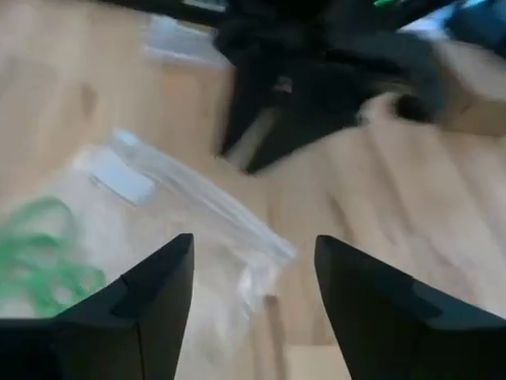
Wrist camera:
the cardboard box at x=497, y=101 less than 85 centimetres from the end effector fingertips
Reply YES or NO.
YES
